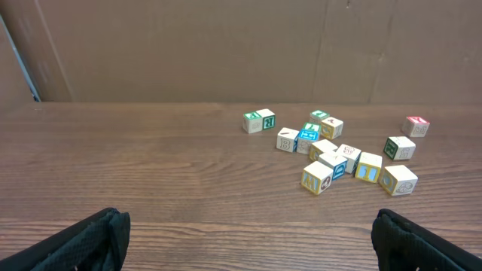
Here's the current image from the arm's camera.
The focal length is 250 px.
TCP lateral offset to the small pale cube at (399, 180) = right by 21 cm
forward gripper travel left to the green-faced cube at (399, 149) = 27 cm
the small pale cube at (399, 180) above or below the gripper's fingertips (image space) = above
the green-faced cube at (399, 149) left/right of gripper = right
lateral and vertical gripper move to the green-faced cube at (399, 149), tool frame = right by 26 cm, down by 12 cm
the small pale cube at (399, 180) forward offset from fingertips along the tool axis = 19 cm
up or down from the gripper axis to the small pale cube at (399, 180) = down
